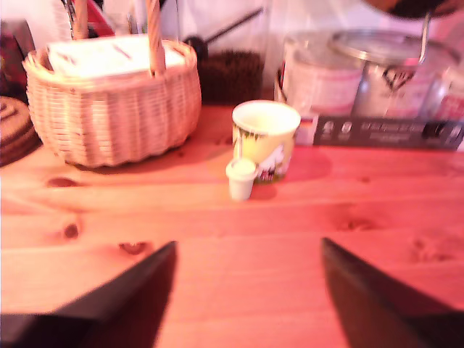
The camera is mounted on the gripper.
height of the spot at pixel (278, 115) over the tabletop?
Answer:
Measured up from the tabletop, the spot at pixel (278, 115) is at 6.8 centimeters.
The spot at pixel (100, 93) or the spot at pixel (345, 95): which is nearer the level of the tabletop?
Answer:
The one that's lower is the spot at pixel (345, 95).
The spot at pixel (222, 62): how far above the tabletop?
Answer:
The spot at pixel (222, 62) is 7.1 centimeters above the tabletop.
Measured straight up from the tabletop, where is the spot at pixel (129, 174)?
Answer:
Measured up from the tabletop, the spot at pixel (129, 174) is at 0.0 centimeters.
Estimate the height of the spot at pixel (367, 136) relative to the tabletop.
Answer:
The spot at pixel (367, 136) is 2.0 centimeters above the tabletop.
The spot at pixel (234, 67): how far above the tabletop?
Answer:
The spot at pixel (234, 67) is 6.8 centimeters above the tabletop.
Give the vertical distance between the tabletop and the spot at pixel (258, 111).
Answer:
Relative to the tabletop, the height of the spot at pixel (258, 111) is 6.9 centimeters.
